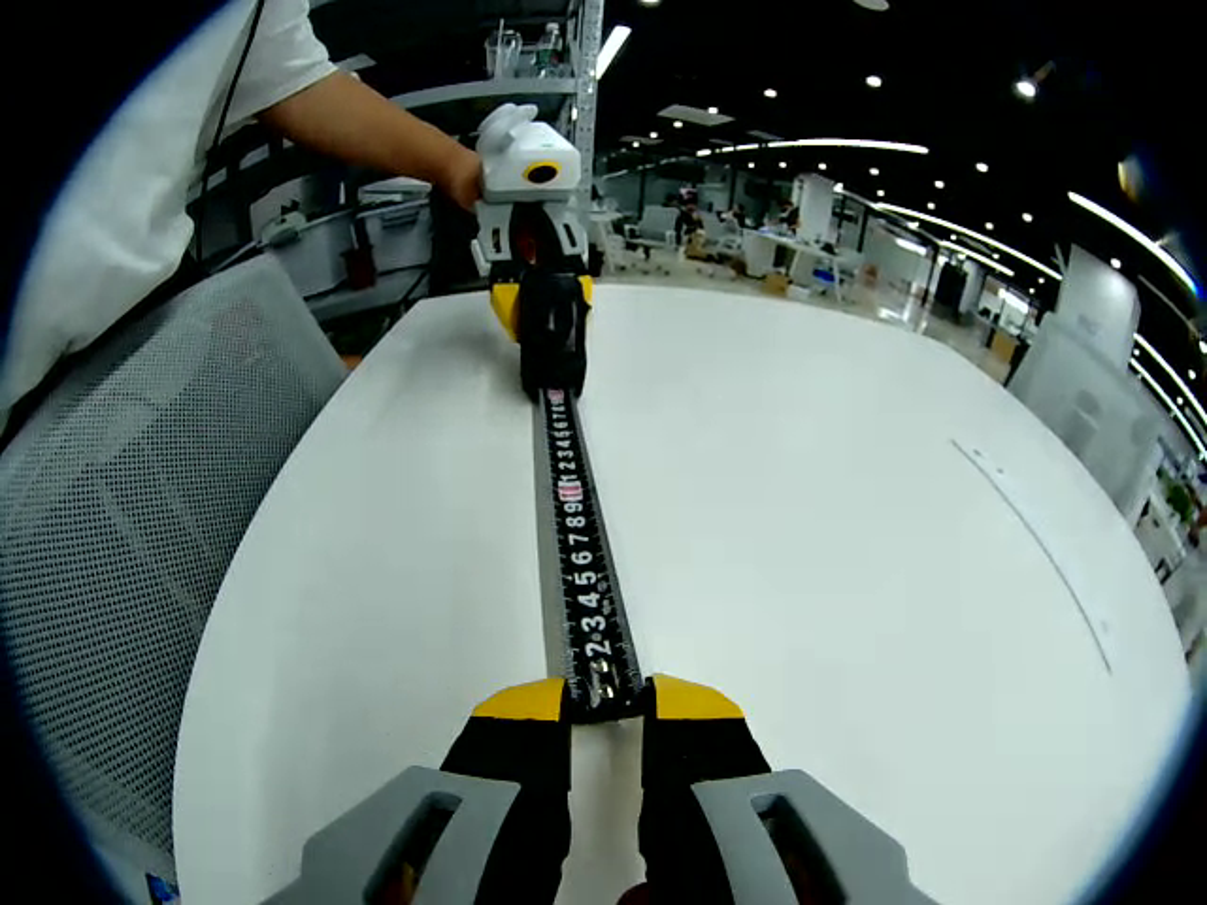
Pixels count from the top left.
How wide does the tape measure @ (600, 670) measure?
Options: 3.0 cm | 1.7 cm
3.0 cm

